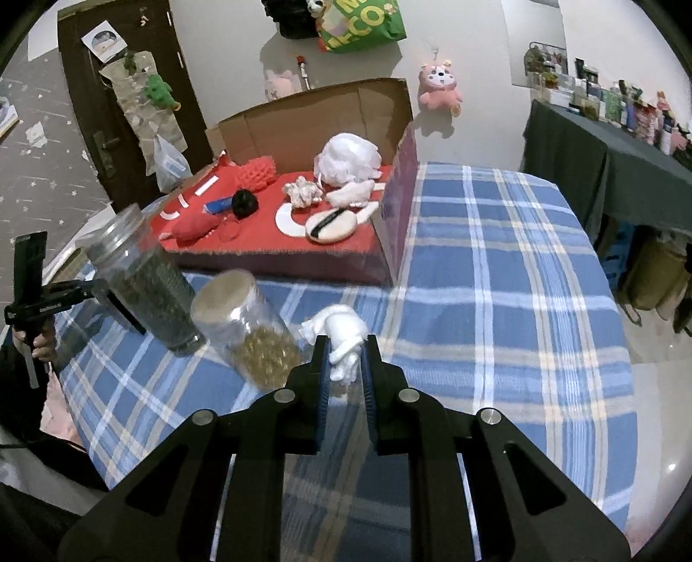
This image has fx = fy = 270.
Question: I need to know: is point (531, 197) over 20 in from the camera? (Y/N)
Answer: N

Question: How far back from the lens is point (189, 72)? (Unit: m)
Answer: around 1.115 m

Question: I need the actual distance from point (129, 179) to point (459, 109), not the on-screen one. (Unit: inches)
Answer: around 64.0 in

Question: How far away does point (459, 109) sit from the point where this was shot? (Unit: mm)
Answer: around 902 mm

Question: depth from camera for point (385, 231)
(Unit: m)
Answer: around 0.181 m

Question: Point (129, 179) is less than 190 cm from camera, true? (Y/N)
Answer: Y

